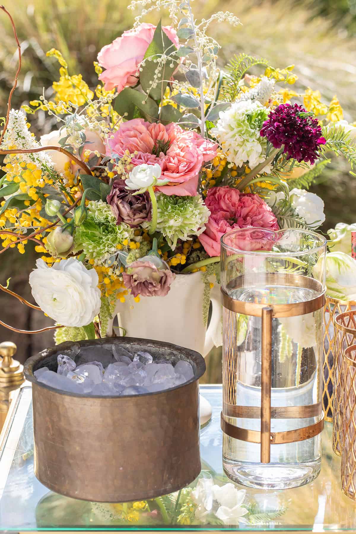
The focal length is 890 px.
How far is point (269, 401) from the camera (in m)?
0.893
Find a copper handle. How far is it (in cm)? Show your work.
Position in the image: (266, 382)
Edge pixels: (265, 462), (267, 306)
Size in pixels = √((267 - 265)² + (462 - 306)²) = 156 px
True size ≈ 15.6 cm
Distance from the camera = focal length · true size / size in pixels = 890 · 15.6 / 156 = 89.0 cm
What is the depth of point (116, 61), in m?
1.004
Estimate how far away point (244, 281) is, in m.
0.910
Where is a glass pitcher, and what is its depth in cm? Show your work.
Position in the image: (272, 356)
Edge pixels: (272, 232), (272, 486)
Size in pixels = 486 - 232 = 254 px
True size ≈ 26.2 cm
Distance from the camera = focal length · true size / size in pixels = 890 · 26.2 / 254 = 91.8 cm
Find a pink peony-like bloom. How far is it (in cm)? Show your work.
Position in the image: (172, 156)
Edge pixels: (116, 131), (201, 166)
Size in pixels = √((201 - 116)² + (166 - 131)²) = 92 px
True size ≈ 9.9 cm
Distance from the camera = focal length · true size / size in pixels = 890 · 9.9 / 92 = 95.8 cm
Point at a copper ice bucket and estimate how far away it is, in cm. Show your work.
Position in the image: (117, 432)
Edge pixels: (35, 438), (198, 425)
Size in pixels = √((198 - 35)² + (438 - 425)²) = 164 px
True size ≈ 15.9 cm
Distance from the camera = focal length · true size / size in pixels = 890 · 15.9 / 164 = 86.3 cm
